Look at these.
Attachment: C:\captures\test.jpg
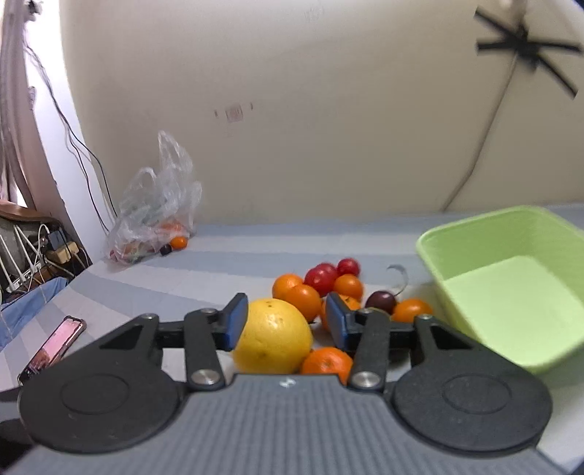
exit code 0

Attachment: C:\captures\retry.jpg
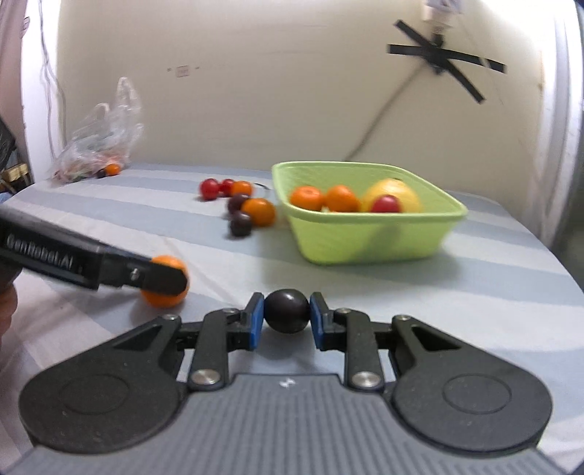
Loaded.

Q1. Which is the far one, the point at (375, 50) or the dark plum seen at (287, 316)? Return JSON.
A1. {"estimate": "point at (375, 50)"}

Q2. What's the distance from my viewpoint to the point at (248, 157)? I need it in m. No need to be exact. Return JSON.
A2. {"estimate_m": 0.52}

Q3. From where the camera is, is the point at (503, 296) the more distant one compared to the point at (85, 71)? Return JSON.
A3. {"estimate": false}

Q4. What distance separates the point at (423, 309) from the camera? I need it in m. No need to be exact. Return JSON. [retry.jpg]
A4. {"estimate_m": 0.17}

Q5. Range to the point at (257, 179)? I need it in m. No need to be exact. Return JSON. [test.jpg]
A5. {"estimate_m": 0.47}

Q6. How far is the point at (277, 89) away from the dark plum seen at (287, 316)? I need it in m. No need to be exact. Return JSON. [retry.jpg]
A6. {"estimate_m": 0.44}

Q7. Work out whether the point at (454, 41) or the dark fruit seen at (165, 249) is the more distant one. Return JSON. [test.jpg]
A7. {"estimate": "dark fruit seen at (165, 249)"}

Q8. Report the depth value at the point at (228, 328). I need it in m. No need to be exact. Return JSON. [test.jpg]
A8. {"estimate_m": 0.09}

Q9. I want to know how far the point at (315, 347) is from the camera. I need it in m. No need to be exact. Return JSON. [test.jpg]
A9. {"estimate_m": 0.21}

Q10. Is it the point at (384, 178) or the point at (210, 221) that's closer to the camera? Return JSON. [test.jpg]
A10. {"estimate": "point at (384, 178)"}

